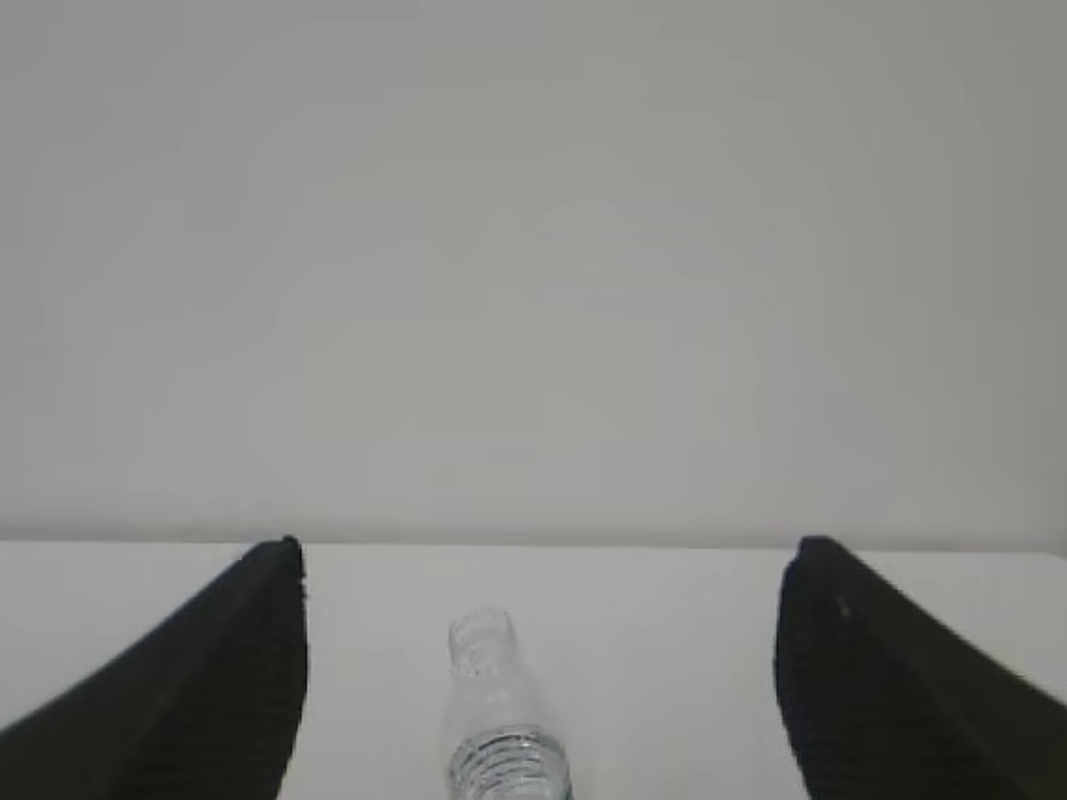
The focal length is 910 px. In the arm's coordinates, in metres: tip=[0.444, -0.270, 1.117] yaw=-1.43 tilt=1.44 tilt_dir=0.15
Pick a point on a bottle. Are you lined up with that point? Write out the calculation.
Bottle: at (505, 756)
Going straight down, the gripper lands: below the image
Offset right in the image ≈ -0.019 m
Offset up in the image ≈ 0.174 m
Image right, in the arm's axes = (cos(yaw), sin(yaw)) = (cos(-1.43), sin(-1.43)) = (0.140, -0.990)
Image up, in the arm's axes = (-sin(yaw), cos(yaw)) = (0.990, 0.140)
Move = offset right * image right + offset up * image up = -0.019 * (0.140, -0.990) + 0.174 * (0.990, 0.140) = (0.170, 0.043) m
Target = tip + move = (0.444, -0.270) + (0.170, 0.043) = (0.614, -0.227) m
Length of the move = sqrt(0.170^2 + 0.043^2) = 0.175 m
Lined up (within 0.02 m)? 0.175 >= 0.02, so no
